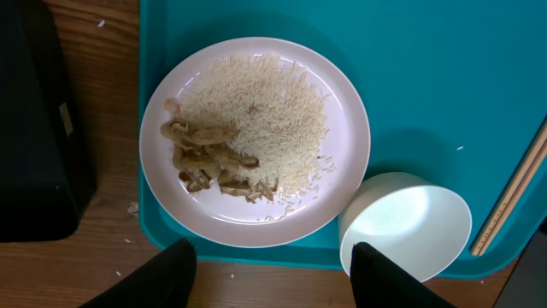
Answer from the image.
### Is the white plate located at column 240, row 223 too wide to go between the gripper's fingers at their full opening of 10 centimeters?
Yes

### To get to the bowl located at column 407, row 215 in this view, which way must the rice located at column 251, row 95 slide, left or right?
Right

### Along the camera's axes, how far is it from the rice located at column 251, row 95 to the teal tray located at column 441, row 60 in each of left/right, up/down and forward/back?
Right by 15.6 centimeters, up by 3.3 centimeters, forward by 1.4 centimeters

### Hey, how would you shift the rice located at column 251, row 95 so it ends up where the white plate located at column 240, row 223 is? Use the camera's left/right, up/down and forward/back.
Left by 1.5 centimeters, down by 11.2 centimeters, forward by 5.3 centimeters

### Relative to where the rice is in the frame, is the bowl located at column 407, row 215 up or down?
Down

